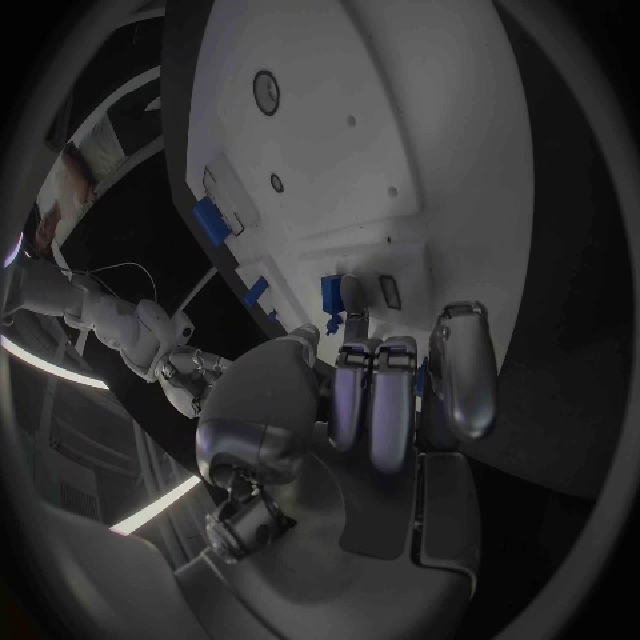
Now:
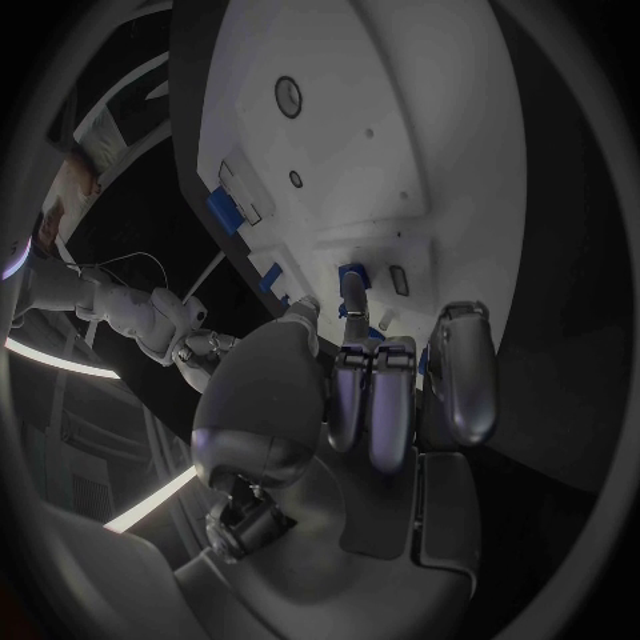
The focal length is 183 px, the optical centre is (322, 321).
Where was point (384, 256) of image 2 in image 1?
[373, 265]
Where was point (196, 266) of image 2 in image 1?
[188, 279]
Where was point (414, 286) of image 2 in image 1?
[406, 297]
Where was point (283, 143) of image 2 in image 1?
[263, 144]
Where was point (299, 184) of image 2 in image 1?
[280, 189]
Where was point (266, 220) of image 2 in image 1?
[249, 230]
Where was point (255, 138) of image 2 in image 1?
[237, 141]
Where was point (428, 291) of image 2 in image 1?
[423, 303]
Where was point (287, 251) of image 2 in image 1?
[272, 263]
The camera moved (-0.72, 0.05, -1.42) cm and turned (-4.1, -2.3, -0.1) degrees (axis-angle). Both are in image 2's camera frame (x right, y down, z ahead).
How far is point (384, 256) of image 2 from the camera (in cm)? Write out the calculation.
Same point in image 1: (373, 265)
Lens distortion: too large to triangulate
Estimated depth: about 12.1 cm
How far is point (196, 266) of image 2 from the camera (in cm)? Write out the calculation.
Same point in image 1: (188, 279)
Lens distortion: too large to triangulate
Estimated depth: about 117.6 cm
